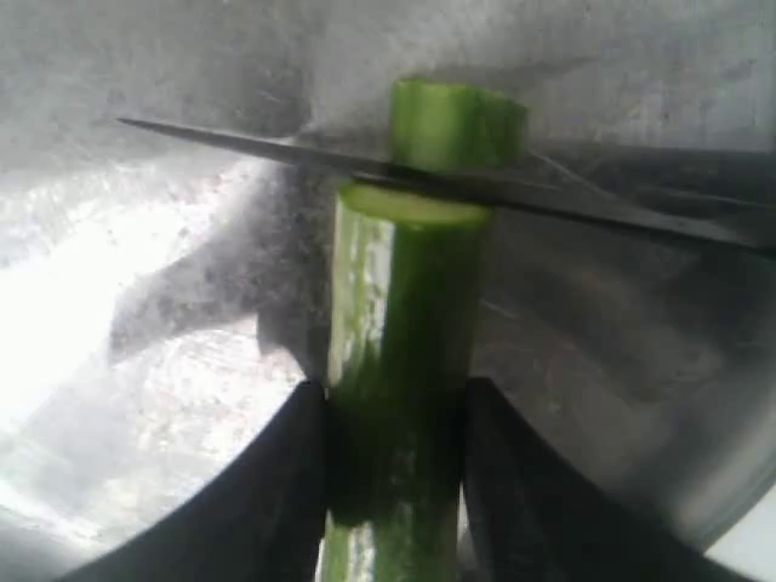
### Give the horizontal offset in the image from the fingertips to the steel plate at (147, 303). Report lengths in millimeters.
53 millimeters to the left

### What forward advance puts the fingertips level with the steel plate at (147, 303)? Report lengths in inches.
0.7 inches

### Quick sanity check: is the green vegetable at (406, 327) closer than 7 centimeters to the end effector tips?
Yep

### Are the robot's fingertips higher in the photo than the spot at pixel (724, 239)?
Nope

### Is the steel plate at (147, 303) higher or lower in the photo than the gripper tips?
Higher

